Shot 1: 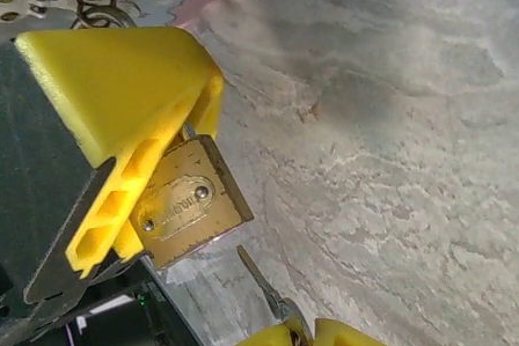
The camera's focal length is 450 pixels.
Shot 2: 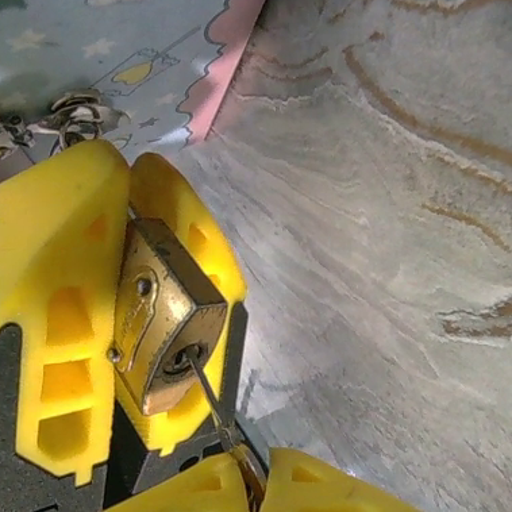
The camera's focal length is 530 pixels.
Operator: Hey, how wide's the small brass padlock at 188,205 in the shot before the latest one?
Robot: Approx. 2.9 centimeters
